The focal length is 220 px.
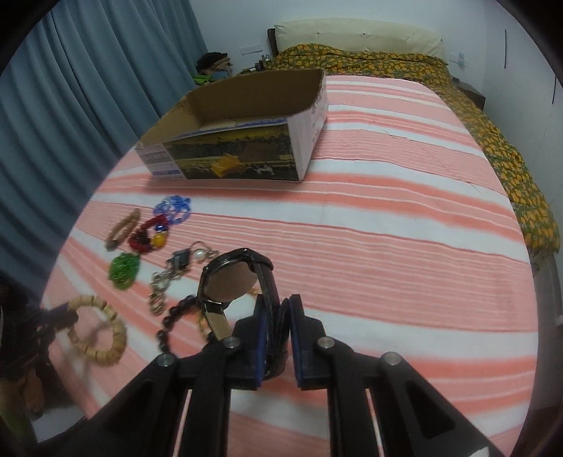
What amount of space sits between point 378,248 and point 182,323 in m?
0.20

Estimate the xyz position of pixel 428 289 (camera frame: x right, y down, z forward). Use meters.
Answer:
(0.132, 0.040, 0.153)

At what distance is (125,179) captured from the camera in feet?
1.30

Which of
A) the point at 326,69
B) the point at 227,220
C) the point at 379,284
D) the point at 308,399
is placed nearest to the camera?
the point at 308,399

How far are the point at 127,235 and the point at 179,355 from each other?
0.22 metres

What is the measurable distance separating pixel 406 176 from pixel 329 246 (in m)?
0.14

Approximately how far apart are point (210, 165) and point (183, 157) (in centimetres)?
4.7

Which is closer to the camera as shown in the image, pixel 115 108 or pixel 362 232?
pixel 362 232

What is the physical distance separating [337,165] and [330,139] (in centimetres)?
6.8

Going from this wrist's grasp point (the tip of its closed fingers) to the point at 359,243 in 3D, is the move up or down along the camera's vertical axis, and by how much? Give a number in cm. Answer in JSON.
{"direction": "up", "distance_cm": 3.6}

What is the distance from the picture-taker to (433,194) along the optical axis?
20.0cm

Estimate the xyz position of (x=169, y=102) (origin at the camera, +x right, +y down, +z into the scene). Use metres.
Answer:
(-0.909, -1.183, 1.370)

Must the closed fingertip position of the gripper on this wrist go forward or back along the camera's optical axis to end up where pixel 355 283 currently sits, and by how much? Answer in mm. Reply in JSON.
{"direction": "forward", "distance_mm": 45}

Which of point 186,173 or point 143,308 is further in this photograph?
point 186,173

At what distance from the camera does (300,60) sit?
1.36 metres

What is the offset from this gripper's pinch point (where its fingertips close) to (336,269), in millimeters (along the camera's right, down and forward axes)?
(52, -14, 56)

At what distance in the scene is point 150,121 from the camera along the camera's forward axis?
1309 mm

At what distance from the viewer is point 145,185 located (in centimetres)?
34.9

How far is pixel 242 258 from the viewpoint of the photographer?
114 mm

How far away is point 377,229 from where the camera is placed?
0.20 m

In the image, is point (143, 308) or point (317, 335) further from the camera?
point (143, 308)

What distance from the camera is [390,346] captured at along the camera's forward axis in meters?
0.14

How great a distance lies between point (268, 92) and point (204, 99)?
0.14 metres

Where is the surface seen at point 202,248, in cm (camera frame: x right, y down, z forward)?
(-8.3, 0.6, 23.2)

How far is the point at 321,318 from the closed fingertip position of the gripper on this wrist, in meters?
0.06

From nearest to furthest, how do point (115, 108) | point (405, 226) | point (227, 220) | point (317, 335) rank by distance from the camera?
point (317, 335) → point (405, 226) → point (227, 220) → point (115, 108)

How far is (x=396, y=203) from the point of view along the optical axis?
0.673 ft
